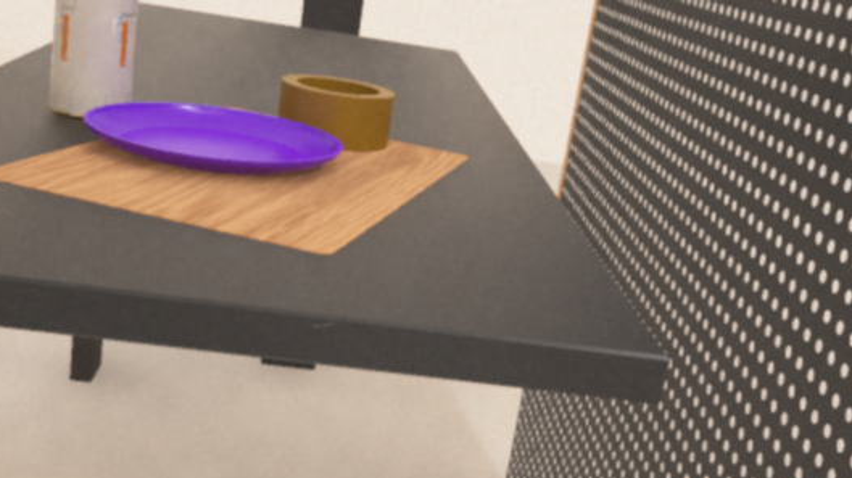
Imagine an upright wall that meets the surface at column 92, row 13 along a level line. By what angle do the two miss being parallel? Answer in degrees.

Approximately 0 degrees

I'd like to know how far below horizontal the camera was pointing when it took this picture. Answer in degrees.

Approximately 15 degrees

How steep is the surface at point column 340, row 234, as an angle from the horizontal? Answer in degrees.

Approximately 1 degree

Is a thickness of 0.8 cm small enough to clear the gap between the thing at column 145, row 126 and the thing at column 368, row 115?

No

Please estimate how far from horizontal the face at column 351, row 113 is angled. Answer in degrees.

Approximately 90 degrees

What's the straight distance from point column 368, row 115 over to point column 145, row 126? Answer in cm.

Approximately 18.9 cm

